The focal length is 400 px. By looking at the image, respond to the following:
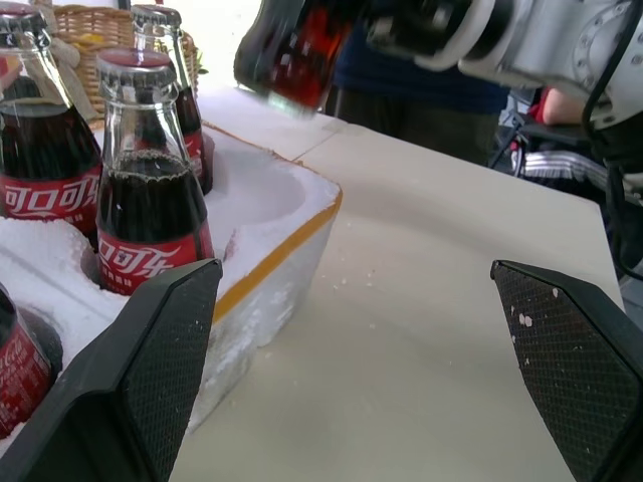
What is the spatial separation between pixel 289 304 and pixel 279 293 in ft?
0.087

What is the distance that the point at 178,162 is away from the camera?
168 mm

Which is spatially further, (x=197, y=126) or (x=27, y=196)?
(x=197, y=126)

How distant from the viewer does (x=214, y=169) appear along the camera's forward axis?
282mm

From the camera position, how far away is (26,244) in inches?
7.14

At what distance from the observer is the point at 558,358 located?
7.5 centimetres

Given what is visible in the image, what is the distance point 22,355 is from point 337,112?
81.2 centimetres

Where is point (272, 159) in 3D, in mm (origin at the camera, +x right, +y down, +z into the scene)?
(-35, -61, 284)

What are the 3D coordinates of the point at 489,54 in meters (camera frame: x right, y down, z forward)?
(0.101, -0.114, 0.236)

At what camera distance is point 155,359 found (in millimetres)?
65

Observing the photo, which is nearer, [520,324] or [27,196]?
[520,324]

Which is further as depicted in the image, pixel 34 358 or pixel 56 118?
pixel 56 118

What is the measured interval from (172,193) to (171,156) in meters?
0.016

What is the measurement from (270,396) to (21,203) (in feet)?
0.557

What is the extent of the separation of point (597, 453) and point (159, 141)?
0.166 meters

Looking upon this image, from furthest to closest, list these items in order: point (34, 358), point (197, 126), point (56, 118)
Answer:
point (197, 126) > point (56, 118) > point (34, 358)

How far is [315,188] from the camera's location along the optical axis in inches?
10.28

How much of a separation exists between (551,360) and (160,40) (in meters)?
0.254

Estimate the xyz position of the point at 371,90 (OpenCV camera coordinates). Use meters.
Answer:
(0.102, -0.315, 0.814)

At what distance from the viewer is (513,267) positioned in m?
0.094

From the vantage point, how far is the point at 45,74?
0.610 ft

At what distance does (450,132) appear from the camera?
820 mm

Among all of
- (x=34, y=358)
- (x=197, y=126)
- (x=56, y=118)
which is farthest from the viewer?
(x=197, y=126)
